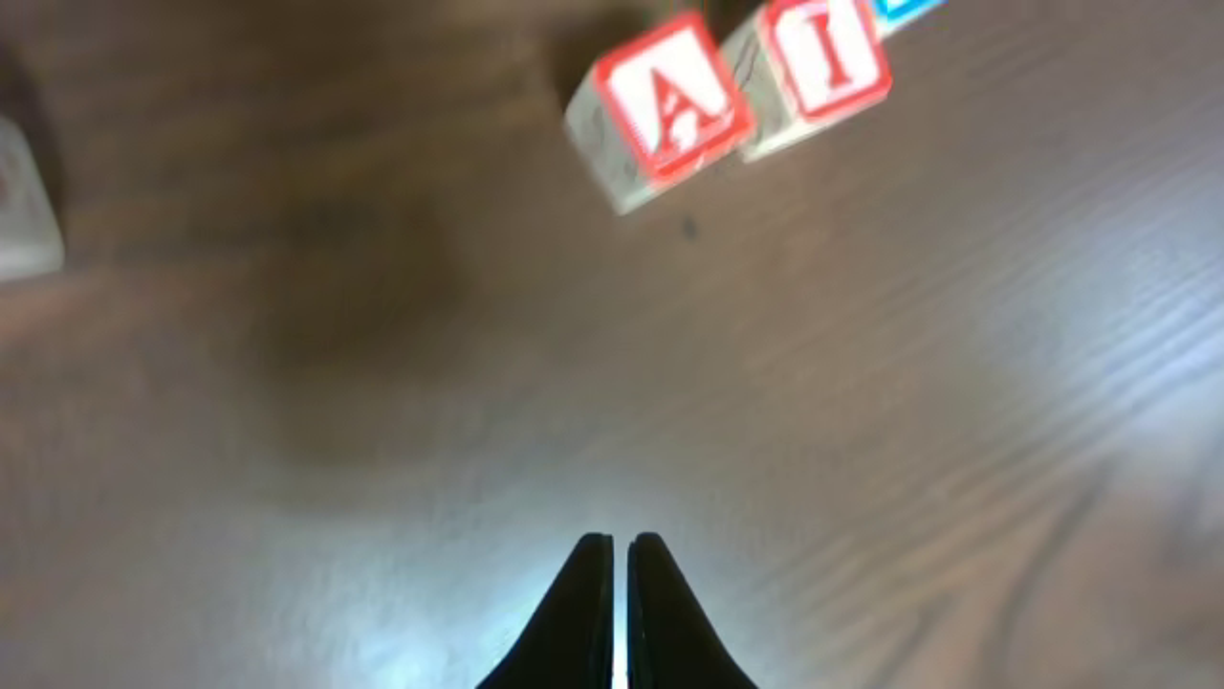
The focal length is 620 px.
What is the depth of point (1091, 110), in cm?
21.3
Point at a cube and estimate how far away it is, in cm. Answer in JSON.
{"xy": [656, 113], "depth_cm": 13.7}
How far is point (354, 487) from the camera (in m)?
0.151
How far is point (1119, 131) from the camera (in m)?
0.217
